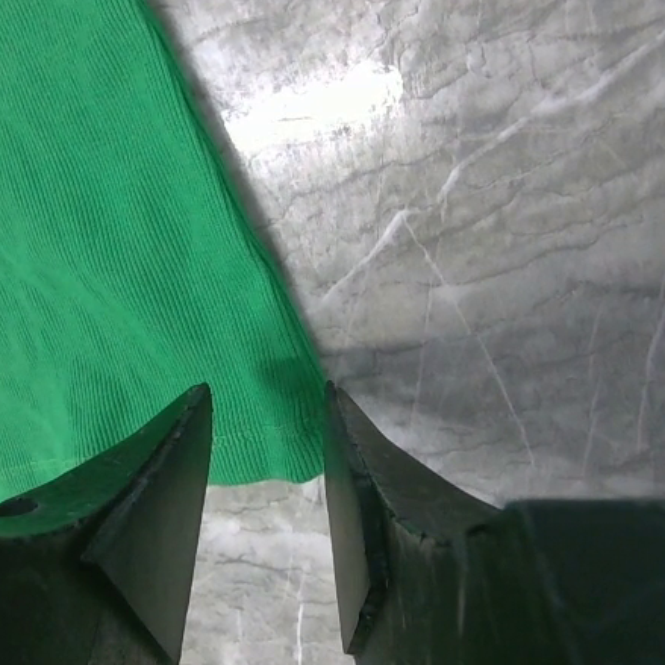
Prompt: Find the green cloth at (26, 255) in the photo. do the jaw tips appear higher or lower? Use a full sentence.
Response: In the photo, the jaw tips appear lower than the green cloth at (26, 255).

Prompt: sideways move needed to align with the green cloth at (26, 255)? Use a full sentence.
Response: In the left-right direction, the green cloth at (26, 255) is displaced from the claw by 0.08 m left.

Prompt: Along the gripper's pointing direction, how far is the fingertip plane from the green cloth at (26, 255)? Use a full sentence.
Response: Depth-wise, along the approach, the green cloth at (26, 255) lies in front of the fingers by 0.05 m.

